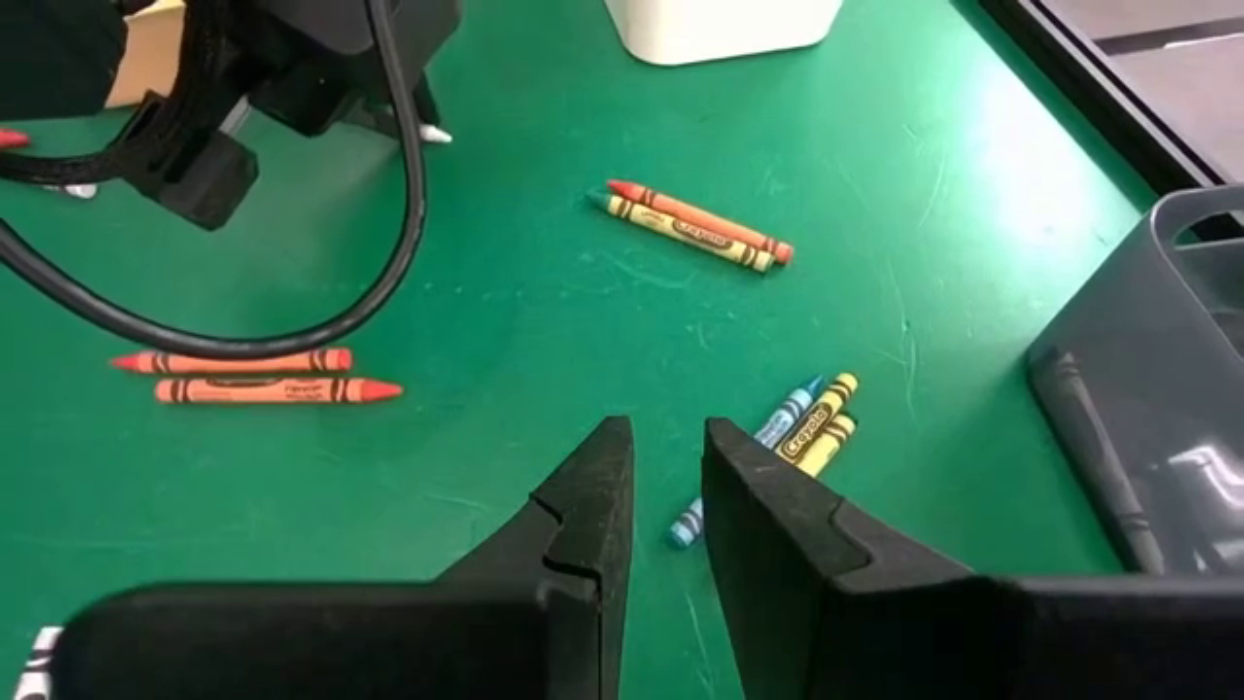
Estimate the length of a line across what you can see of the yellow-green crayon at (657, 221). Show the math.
True span ~ 9.0 cm
Opposite edges: (589, 195), (770, 265)
Span in pixels = sqrt((770 - 589)**2 + (265 - 195)**2) = 194 px
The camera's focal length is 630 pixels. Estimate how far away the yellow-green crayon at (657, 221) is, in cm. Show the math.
Depth = focal length * true span / span in pixels = 630 * 9.0 / 194 = 29.2 cm
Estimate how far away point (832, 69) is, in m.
0.354
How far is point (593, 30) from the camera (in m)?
0.364
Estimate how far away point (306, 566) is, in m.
0.215
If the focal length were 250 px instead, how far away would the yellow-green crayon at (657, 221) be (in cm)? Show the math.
Depth = focal length * true span / span in pixels = 250 * 9.0 / 194 = 11.6 cm
